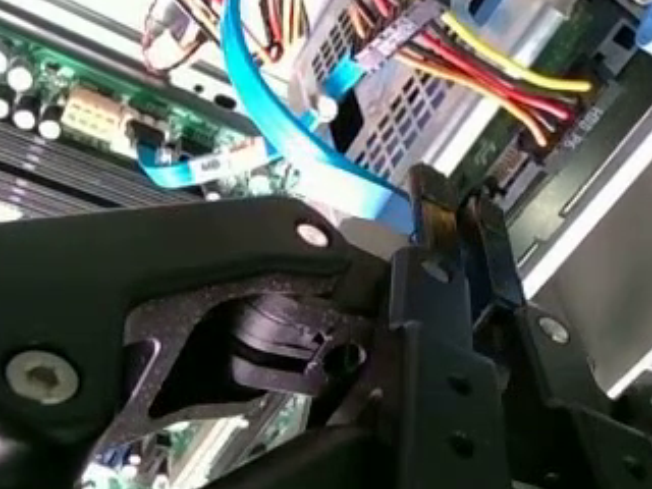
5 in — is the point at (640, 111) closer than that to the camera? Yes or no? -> No.
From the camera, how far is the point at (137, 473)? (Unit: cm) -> 44.5 cm from the camera.
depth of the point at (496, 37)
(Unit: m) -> About 0.191 m from the camera.
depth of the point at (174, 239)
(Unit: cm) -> Roughly 9.9 cm from the viewpoint.
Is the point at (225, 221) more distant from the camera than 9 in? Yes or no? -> No.
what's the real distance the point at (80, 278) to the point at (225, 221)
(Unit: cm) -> They're about 2.5 cm apart.
